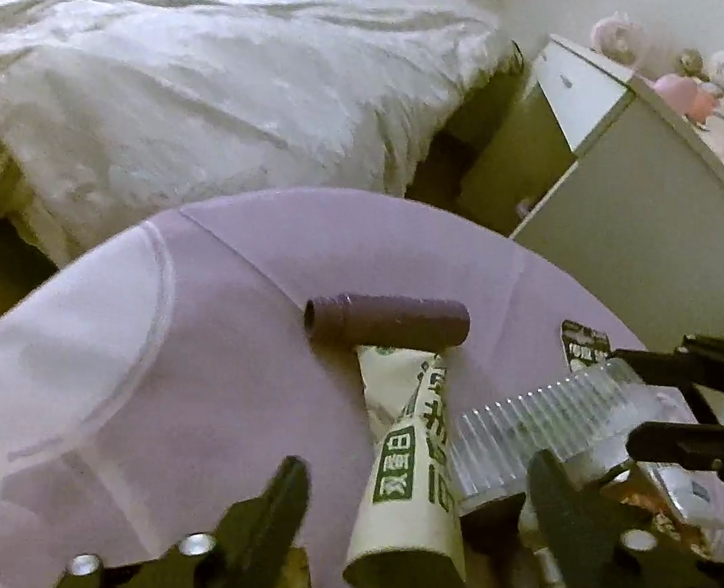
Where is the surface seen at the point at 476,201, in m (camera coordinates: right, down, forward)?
(0.406, -0.346, 1.463)

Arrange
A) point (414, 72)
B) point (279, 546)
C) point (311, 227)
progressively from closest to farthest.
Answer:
point (279, 546) → point (311, 227) → point (414, 72)

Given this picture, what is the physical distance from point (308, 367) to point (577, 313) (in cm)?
23.6

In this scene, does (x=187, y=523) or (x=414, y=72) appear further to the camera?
(x=414, y=72)

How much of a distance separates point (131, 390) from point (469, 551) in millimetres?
156

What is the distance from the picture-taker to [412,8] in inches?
46.90

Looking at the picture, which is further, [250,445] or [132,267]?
[132,267]

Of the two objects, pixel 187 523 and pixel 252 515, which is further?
pixel 187 523

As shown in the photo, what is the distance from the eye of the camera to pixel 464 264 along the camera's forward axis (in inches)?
11.03

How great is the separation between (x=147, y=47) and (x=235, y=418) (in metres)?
0.56

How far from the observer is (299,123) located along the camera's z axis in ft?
1.40

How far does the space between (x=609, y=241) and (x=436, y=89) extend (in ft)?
1.70

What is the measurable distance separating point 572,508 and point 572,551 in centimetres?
1.0

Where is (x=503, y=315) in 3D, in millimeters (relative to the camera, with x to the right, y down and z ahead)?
(92, 13, 264)

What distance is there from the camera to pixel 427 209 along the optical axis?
30.5cm

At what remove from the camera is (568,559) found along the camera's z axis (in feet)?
0.20

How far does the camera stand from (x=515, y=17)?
4.593 feet

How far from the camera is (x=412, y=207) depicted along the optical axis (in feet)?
0.98

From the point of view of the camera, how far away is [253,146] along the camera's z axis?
0.37 meters

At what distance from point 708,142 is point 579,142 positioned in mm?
514

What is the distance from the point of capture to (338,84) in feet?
1.81

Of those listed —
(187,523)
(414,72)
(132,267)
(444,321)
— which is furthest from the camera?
(414,72)

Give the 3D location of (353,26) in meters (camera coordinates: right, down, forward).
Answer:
(-0.051, -0.771, 1.029)
